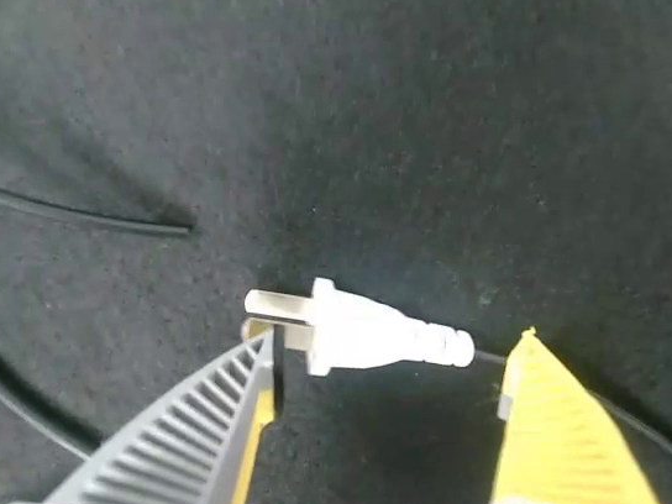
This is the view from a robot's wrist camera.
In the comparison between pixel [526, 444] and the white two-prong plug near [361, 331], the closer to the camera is pixel [526, 444].
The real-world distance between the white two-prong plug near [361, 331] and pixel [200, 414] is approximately 4.8 cm.
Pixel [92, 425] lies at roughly 13.8 cm from the camera.
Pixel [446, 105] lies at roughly 12.6 cm from the camera.
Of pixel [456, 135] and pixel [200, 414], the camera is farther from pixel [456, 135].
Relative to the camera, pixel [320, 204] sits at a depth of 12.9 cm.
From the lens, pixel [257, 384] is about 10.9 cm away.
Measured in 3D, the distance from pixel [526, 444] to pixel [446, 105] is 7.1 cm.
